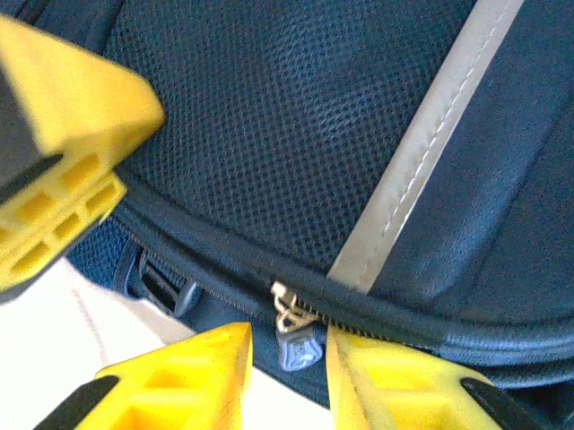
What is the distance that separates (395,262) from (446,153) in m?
0.030

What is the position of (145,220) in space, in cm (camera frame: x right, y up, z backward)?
(-4.0, -0.2, -10.1)

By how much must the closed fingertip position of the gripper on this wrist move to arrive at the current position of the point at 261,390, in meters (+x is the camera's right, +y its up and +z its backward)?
(-0.015, -0.067, -0.108)

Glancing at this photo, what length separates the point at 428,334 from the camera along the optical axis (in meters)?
0.077

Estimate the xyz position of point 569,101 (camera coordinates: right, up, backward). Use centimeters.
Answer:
(7.2, 2.9, -8.8)

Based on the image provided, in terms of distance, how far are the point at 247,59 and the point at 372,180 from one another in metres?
0.050

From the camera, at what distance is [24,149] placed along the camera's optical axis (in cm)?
6.8

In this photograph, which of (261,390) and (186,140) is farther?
(261,390)

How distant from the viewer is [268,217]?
3.60 inches

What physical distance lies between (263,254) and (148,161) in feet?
0.142

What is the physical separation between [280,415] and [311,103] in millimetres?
176

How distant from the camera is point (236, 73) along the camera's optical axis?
10.1 centimetres

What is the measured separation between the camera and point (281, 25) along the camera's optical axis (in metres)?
0.100

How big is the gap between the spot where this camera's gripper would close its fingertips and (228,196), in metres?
0.042

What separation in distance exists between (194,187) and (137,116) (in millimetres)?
23

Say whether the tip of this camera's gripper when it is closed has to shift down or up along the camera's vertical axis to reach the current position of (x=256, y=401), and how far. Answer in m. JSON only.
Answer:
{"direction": "down", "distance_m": 0.074}

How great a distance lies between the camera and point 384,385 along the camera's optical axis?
7.1cm

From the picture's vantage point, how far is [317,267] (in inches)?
3.42

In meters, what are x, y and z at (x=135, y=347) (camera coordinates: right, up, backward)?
(-0.096, -0.085, -0.226)

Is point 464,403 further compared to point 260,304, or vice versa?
point 260,304

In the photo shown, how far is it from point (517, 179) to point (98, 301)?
249mm

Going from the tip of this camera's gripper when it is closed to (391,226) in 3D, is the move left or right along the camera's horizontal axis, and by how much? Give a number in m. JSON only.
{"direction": "right", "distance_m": 0.024}

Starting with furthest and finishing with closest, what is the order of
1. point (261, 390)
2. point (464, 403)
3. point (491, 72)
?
point (261, 390), point (491, 72), point (464, 403)

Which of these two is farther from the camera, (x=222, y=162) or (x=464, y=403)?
(x=222, y=162)

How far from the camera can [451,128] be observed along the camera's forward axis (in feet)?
0.283

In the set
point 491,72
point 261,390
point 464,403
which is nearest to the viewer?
point 464,403

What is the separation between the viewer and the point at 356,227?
0.284 ft
